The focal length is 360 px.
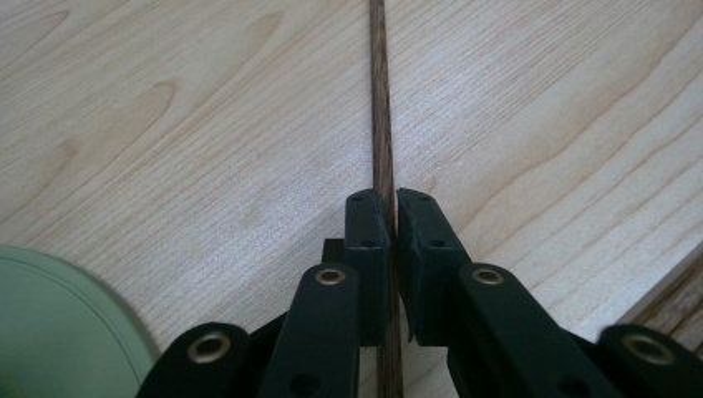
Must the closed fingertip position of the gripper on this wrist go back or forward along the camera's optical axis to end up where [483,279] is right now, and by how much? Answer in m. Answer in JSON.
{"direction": "back", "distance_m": 0.045}

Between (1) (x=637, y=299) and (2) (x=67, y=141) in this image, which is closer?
(1) (x=637, y=299)

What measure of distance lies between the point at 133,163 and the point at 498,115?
12.9cm

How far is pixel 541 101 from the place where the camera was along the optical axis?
125 mm

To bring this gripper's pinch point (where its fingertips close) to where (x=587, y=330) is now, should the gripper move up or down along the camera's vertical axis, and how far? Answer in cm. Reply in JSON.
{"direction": "down", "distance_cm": 2.9}

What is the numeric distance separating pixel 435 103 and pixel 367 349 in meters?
0.09

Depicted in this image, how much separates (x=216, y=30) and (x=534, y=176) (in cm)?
13.2

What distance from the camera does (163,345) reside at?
0.11 metres

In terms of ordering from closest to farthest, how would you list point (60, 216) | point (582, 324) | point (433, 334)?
point (433, 334)
point (582, 324)
point (60, 216)

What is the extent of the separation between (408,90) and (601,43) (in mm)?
74

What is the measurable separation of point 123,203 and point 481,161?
0.12m

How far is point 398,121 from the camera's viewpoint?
126 millimetres

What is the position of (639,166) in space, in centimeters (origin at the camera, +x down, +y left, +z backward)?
(-1.1, -9.3, -11.6)

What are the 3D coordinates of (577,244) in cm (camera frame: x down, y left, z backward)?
(1.4, -6.9, -10.9)

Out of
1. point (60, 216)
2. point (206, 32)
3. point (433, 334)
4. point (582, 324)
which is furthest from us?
point (206, 32)

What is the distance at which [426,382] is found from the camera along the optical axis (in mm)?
89

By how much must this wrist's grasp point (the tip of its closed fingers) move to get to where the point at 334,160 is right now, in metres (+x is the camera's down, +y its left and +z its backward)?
(-0.021, 0.016, -0.009)

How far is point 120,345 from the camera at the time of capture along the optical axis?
0.335 ft

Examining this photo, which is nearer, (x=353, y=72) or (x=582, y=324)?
(x=582, y=324)

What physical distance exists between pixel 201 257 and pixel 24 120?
0.305 ft

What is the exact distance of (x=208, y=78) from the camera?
0.14 metres

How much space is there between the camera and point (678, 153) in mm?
116

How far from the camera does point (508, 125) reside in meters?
0.12

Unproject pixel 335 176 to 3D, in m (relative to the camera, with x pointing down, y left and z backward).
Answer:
(-0.008, 0.005, -0.121)

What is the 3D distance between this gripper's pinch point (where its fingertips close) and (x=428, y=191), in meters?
0.02

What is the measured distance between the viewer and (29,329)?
0.343 ft

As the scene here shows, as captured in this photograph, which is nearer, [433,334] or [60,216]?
[433,334]
